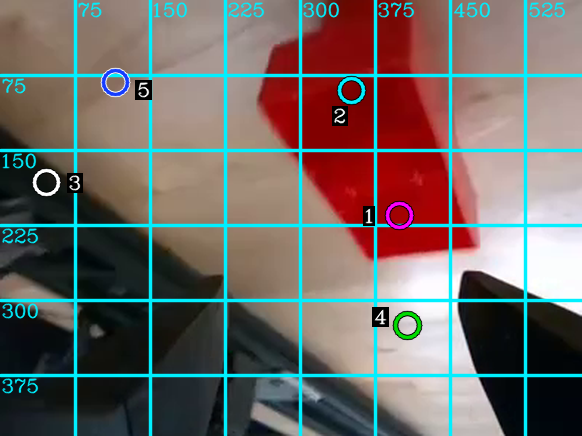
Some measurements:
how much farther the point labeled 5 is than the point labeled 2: 0.063 m.
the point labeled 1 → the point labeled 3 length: 0.147 m.
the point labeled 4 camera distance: 0.250 m.
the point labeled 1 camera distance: 0.113 m.
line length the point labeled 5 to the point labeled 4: 0.182 m.
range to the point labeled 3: 0.192 m.
